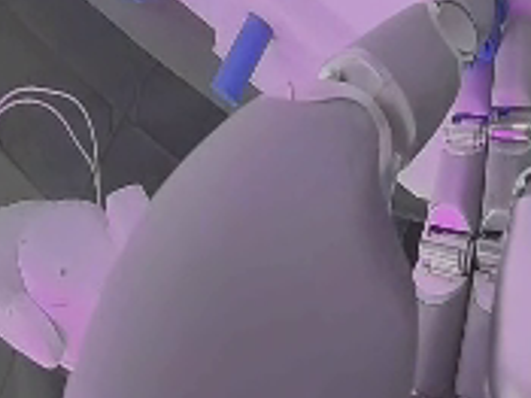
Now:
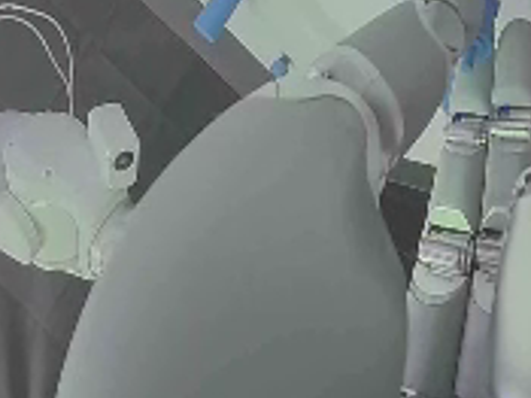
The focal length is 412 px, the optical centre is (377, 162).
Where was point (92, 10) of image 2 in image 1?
[122, 83]
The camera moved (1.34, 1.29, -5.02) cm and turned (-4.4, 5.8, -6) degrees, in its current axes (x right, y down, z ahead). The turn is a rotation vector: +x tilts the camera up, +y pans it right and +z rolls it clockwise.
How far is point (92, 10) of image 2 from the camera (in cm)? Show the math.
Same point in image 1: (122, 83)
Lens distortion: too large to triangulate
Estimated depth ≈ 118.7 cm
